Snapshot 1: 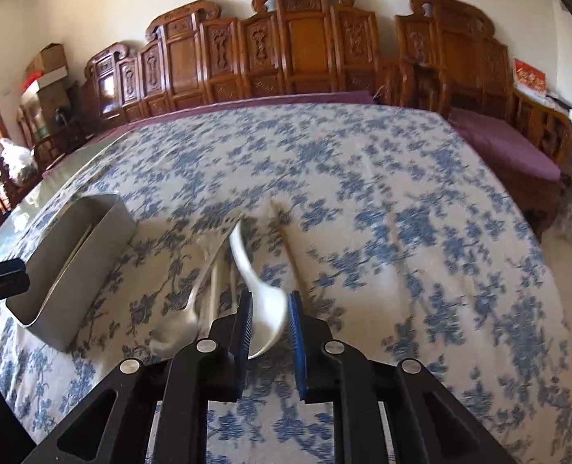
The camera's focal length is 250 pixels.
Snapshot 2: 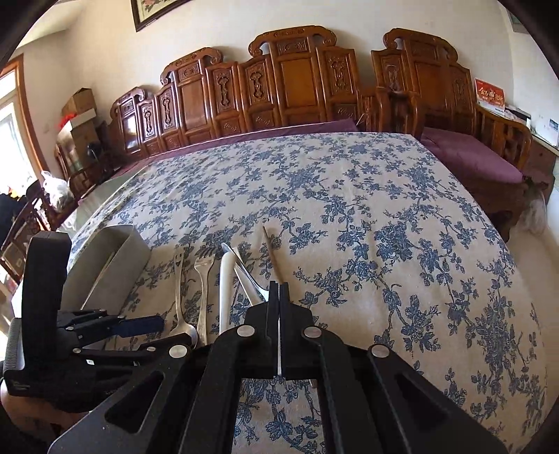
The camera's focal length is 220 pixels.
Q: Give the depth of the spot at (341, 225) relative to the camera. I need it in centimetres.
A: 27.3
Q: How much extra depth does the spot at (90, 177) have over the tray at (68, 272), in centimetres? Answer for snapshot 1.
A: 27.9
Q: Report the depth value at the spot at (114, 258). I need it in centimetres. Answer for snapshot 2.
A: 22.2
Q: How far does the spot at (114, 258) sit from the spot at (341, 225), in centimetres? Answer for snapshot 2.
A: 30.4
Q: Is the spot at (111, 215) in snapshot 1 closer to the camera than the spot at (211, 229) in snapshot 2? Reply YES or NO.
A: YES
